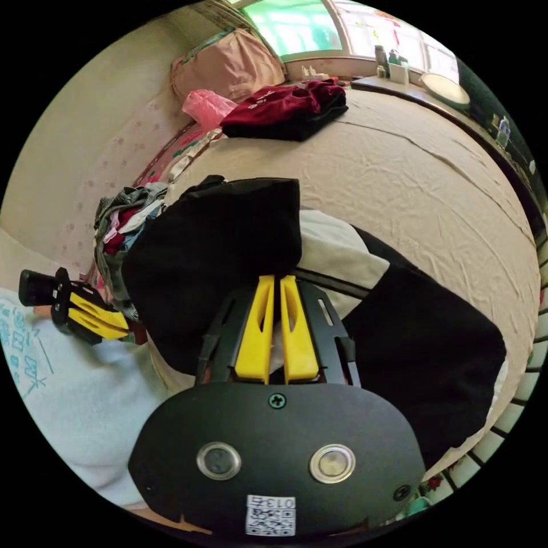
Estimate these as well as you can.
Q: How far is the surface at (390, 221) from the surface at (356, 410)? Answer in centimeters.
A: 24.5
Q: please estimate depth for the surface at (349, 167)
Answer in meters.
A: 0.235
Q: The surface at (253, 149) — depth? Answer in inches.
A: 13.3
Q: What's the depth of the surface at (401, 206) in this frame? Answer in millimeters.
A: 189
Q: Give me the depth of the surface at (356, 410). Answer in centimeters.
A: 3.9
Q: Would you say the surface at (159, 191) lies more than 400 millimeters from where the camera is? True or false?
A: True.
